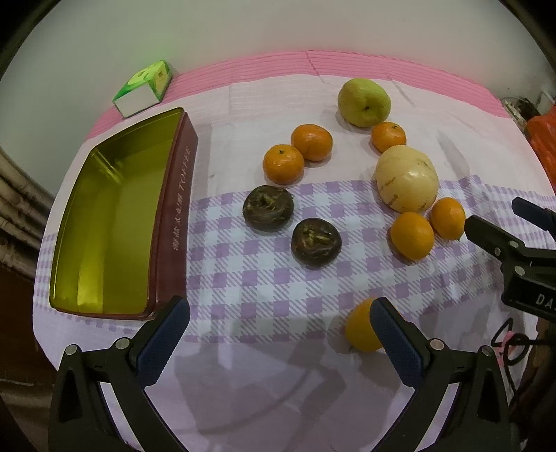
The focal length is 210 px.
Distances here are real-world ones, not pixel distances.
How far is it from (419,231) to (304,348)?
0.416 feet

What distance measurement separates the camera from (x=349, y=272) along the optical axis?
16.5cm

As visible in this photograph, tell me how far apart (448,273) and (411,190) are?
0.089 m

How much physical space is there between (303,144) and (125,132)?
244 millimetres

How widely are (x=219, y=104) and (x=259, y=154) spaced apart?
144 mm

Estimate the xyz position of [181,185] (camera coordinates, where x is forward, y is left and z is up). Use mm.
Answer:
(191, 95, 48)

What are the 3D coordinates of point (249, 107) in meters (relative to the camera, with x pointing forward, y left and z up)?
(0.265, 0.041, 0.180)

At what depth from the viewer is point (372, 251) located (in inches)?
6.68

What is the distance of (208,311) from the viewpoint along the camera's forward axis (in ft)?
0.534

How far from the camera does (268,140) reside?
9.12 inches

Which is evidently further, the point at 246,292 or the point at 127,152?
the point at 127,152

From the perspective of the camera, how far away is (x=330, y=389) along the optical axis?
130mm

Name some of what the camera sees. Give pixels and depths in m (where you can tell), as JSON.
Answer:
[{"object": "green tissue box", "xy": [144, 89], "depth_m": 0.278}, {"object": "pale yellow melon", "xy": [407, 178], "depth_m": 0.148}, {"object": "black cable", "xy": [511, 344]}, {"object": "green pear-like fruit", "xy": [364, 102], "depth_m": 0.189}, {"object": "empty gold-lined red toffee tin", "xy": [174, 216], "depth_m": 0.170}]

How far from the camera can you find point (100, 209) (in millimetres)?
221

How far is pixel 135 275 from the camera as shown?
0.180m

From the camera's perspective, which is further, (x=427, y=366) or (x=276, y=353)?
(x=276, y=353)

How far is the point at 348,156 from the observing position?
21.3cm

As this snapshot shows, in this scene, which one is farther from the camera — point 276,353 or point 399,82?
point 399,82
